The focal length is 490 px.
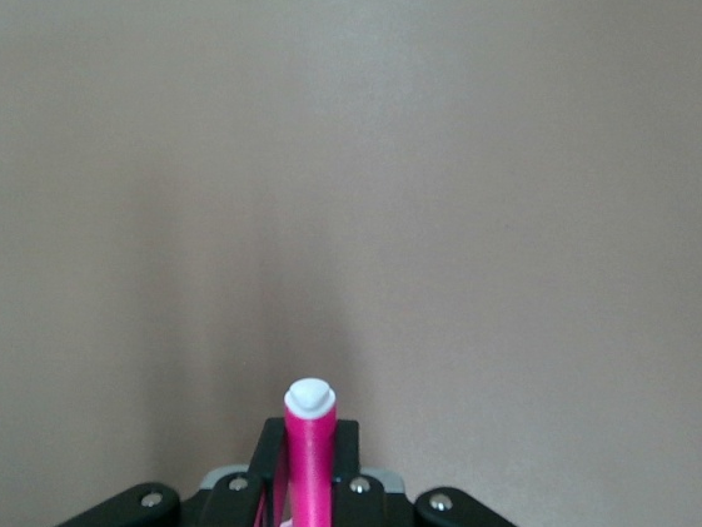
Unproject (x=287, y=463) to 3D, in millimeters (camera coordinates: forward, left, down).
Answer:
(146, 19, 61)

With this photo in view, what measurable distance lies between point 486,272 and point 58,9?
16.86 inches

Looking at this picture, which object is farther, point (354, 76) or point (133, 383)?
point (354, 76)

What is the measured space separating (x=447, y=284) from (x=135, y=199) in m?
0.232

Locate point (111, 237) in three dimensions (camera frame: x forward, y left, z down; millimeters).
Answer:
(344, 171, -19)

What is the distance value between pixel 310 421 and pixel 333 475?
0.052 ft

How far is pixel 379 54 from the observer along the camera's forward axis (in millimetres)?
391

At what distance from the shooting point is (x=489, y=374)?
0.300 m

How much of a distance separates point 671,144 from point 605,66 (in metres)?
0.079

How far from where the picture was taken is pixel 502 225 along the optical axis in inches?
13.17

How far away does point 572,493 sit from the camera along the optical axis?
275 millimetres

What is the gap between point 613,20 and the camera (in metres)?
0.393

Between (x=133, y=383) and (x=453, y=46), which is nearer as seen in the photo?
(x=133, y=383)

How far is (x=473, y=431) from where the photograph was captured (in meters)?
0.289

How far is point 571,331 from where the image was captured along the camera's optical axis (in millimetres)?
308

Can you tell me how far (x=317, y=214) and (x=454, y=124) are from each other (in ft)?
0.410

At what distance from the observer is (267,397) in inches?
11.83

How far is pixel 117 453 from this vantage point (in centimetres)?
29.2

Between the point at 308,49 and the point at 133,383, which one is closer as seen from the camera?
the point at 133,383

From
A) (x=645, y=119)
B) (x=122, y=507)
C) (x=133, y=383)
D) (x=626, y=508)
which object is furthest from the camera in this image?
(x=645, y=119)

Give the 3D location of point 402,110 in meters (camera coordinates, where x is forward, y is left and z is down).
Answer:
(0.371, -0.039, -0.116)

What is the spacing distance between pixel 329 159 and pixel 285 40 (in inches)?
4.75

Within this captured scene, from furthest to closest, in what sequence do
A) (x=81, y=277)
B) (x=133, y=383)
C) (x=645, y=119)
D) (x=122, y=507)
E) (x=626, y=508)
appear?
(x=645, y=119), (x=81, y=277), (x=133, y=383), (x=626, y=508), (x=122, y=507)
